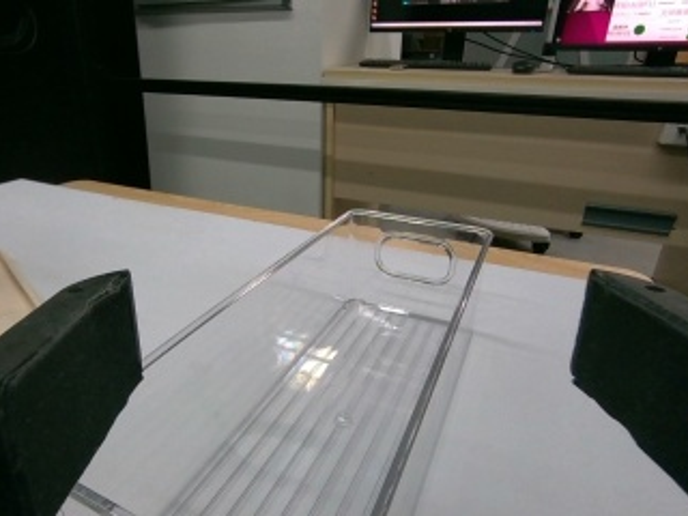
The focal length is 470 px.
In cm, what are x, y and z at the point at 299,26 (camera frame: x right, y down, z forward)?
(-13.7, -71.5, 143.0)

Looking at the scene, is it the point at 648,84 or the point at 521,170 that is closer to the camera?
the point at 648,84

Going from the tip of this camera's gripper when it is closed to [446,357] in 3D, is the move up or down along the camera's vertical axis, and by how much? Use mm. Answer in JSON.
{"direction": "down", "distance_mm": 31}

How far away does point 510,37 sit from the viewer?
2047 mm

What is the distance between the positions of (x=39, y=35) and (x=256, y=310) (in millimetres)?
1634

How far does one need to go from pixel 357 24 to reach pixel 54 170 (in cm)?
117.6

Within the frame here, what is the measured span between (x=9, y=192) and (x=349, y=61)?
4.295 ft

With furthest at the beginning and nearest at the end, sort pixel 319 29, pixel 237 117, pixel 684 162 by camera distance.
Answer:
pixel 237 117
pixel 319 29
pixel 684 162

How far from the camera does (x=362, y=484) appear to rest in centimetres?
20.5

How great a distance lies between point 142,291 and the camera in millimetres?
362

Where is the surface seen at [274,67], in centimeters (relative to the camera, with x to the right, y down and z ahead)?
(-22.8, -61.9, 150.0)

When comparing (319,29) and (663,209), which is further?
(319,29)

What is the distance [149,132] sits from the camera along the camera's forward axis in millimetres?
1811

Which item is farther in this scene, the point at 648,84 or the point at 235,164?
the point at 235,164

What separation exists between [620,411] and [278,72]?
5.166ft

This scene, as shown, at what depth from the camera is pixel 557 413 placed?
0.836ft

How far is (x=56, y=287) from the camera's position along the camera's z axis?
1.191 feet

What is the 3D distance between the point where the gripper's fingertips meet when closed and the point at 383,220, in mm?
210

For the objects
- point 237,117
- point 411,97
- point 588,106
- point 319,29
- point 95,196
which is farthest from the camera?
point 237,117

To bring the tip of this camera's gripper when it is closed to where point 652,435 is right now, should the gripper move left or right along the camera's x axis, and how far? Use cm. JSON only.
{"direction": "right", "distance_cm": 4.8}

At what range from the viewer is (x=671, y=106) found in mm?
940

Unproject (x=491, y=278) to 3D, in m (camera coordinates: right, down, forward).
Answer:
(0.126, 0.017, 0.409)

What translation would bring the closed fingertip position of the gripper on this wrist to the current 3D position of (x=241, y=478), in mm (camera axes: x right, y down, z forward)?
(-47, 92, 92)

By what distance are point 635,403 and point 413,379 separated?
19.8 centimetres

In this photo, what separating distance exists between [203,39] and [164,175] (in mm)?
567

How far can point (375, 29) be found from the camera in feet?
5.813

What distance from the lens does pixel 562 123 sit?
129.5 cm
